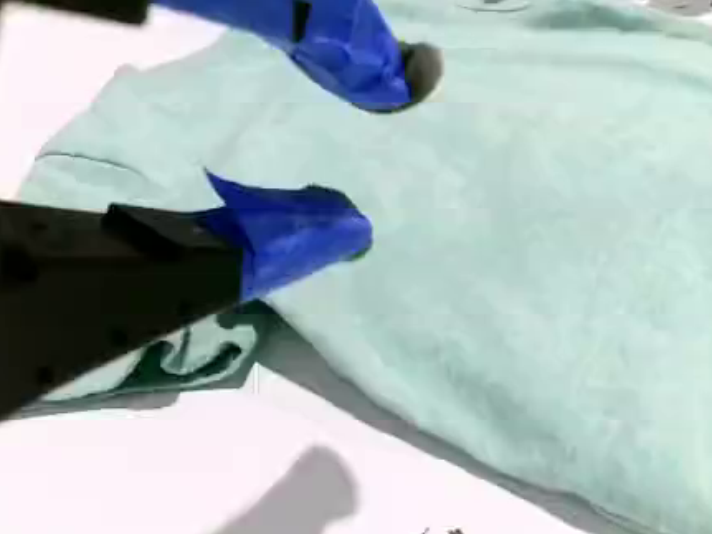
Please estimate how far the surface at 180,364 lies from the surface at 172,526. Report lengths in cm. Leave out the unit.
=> 3.4
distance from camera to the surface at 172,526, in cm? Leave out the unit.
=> 12.9
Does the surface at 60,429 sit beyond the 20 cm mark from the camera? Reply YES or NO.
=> NO
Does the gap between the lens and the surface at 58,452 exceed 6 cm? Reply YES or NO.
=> YES
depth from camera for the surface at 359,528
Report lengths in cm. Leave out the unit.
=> 12.6
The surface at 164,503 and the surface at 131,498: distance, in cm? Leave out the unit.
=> 0.6
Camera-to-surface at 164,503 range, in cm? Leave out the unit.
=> 13.3
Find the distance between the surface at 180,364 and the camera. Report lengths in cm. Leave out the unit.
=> 15.0
